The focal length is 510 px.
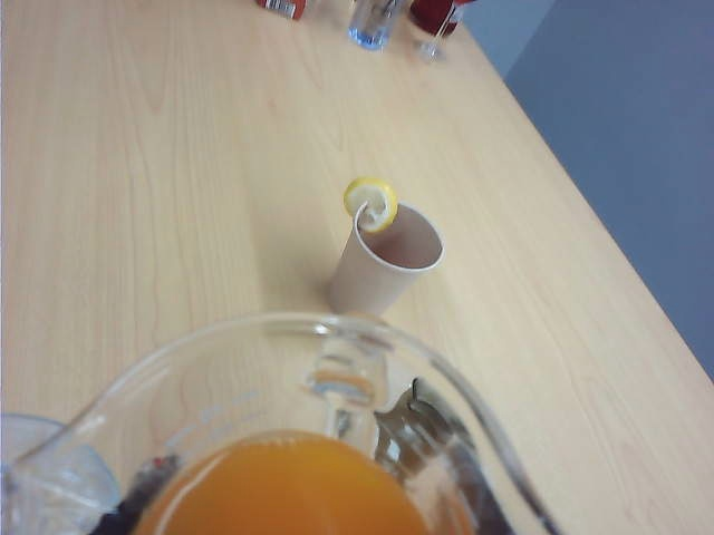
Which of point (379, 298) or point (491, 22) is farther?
point (491, 22)

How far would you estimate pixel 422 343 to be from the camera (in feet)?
1.467

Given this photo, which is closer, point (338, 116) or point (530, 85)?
point (338, 116)

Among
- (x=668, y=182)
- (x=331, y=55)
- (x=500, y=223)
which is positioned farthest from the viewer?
(x=668, y=182)

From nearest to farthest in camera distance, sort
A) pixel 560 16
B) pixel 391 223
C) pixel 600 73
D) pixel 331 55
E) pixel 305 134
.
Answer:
1. pixel 391 223
2. pixel 305 134
3. pixel 331 55
4. pixel 600 73
5. pixel 560 16

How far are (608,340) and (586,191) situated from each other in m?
1.630

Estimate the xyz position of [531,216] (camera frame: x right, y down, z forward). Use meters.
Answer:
(0.216, -0.063, 0.654)

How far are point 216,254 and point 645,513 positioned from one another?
422 millimetres

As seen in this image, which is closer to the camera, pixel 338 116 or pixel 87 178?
pixel 87 178

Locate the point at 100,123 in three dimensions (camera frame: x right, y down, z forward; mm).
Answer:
(-240, -130, 466)

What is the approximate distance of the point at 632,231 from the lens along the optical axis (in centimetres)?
182.3

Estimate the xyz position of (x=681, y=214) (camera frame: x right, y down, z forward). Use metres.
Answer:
(1.037, -0.168, 1.664)

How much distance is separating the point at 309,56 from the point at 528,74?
6.516ft

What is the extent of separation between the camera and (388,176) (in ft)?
1.934

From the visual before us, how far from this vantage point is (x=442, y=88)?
0.785 meters

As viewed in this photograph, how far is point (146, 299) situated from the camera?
14.76 inches

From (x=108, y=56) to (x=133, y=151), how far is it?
0.144 metres

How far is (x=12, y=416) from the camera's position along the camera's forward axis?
29.5 cm

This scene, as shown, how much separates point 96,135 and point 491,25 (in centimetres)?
219.0

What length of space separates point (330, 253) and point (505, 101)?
52.6 centimetres

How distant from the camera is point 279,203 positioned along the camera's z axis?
491 millimetres

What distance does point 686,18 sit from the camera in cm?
170.0

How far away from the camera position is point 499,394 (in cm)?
44.9
